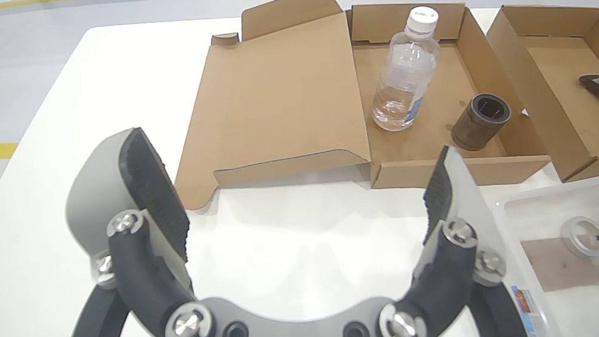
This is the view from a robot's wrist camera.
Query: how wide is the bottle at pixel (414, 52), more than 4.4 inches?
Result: no
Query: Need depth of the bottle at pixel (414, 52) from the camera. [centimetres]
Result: about 32.2 centimetres
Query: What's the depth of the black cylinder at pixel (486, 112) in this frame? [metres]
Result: about 0.386 metres
